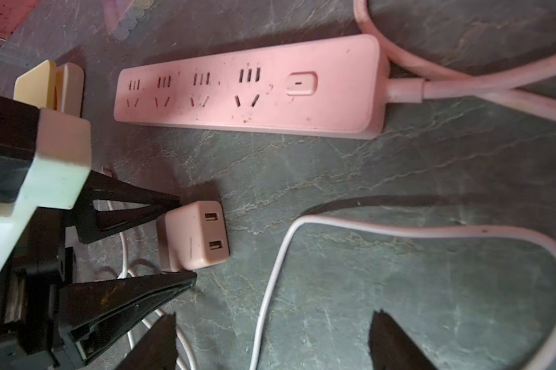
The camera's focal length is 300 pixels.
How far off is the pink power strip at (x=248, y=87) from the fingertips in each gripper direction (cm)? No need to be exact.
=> left by 1 centimeter; up by 5 centimeters; forward by 12 centimeters
